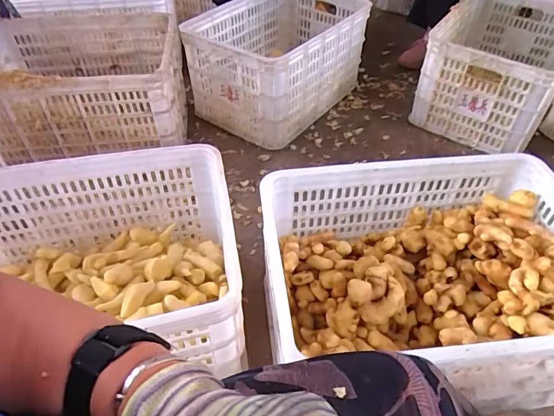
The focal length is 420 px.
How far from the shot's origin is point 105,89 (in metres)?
0.942

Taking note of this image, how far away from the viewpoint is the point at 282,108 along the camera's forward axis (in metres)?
1.121

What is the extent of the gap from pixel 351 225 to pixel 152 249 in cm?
40.5

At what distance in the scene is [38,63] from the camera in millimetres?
1178

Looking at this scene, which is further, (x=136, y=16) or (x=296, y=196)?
(x=136, y=16)

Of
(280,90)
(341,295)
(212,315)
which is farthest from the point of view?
(280,90)

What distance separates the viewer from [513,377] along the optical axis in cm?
62.4

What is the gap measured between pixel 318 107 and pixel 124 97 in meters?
0.580

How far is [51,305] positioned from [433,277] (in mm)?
659

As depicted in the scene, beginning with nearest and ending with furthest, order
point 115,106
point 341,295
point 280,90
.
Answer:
point 341,295 → point 115,106 → point 280,90

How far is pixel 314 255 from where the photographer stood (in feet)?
2.689

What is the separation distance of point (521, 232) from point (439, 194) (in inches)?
6.13

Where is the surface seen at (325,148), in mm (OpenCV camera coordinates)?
(141, -174, 1224)

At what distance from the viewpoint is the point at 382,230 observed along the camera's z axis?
2.874 ft

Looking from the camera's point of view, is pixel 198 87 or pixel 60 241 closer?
pixel 60 241

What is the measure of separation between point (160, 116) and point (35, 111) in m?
0.271

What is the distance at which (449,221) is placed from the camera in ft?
2.666

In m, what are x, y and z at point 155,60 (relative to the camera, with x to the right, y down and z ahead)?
(-0.375, -0.455, 1.284)

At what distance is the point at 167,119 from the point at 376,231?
0.577 m

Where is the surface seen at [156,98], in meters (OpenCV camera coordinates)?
(-0.285, -0.258, 0.987)

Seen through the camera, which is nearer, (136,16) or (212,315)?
(212,315)

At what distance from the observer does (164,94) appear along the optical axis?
997 millimetres

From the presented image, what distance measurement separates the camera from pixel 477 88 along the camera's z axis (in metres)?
1.130
